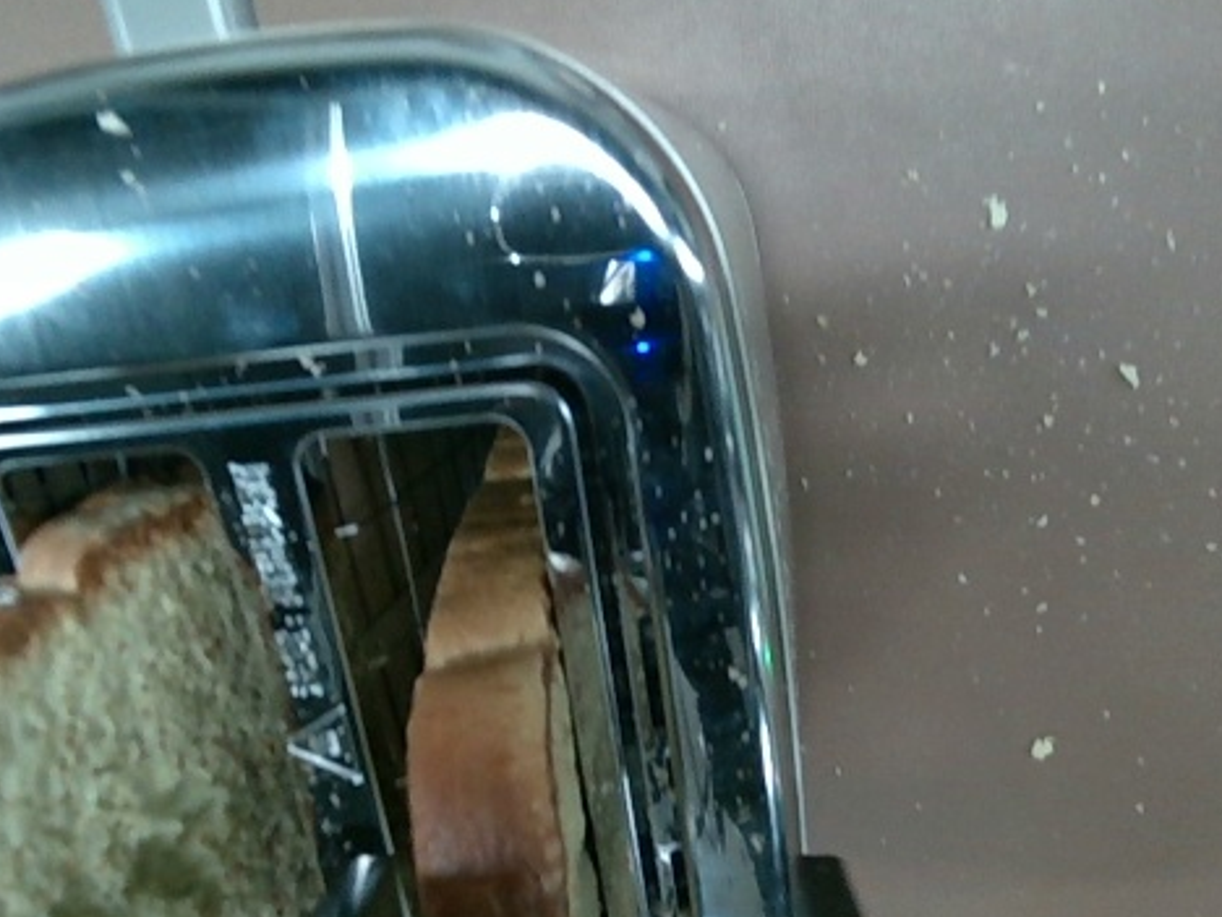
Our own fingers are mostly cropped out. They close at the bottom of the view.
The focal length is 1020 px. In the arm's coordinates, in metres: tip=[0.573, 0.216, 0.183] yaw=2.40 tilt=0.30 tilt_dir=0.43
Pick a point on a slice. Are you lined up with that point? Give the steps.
Slice: pixel (79, 826)
Spot straight below the gripper: (595, 900)
Offset right in the picture ~ -0.074 m
Offset up in the picture ~ 0.023 m
Picture right, in the arm's axes = (cos(yaw), sin(yaw)) = (cos(2.40), sin(2.40)) = (-0.737, 0.675)
Picture up, in the arm's axes = (-sin(yaw), cos(yaw)) = (-0.675, -0.737)
Move = offset right * picture right + offset up * picture up = -0.074 * (-0.737, 0.675) + 0.023 * (-0.675, -0.737) = (0.039, -0.067) m
Goal = tip + move = (0.573, 0.216) + (0.039, -0.067) = (0.612, 0.149) m
Distance to move = sqrt(0.039**2 + (-0.067)**2) = 0.078 m
Lined up (within 0.02 m)? 0.078 >= 0.02, so no
